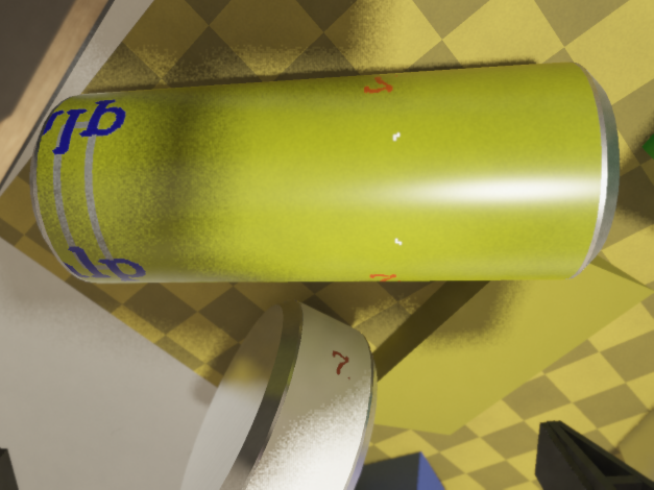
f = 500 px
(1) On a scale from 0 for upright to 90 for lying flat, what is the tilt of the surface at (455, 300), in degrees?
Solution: Around 0 deg.
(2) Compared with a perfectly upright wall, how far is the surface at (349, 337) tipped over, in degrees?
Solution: Around 21 deg.
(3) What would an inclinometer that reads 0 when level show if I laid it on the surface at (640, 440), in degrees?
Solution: Around 90 deg.
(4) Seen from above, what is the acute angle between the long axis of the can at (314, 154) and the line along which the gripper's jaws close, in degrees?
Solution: Around 4 deg.
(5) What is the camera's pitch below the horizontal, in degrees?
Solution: Around 53 deg.
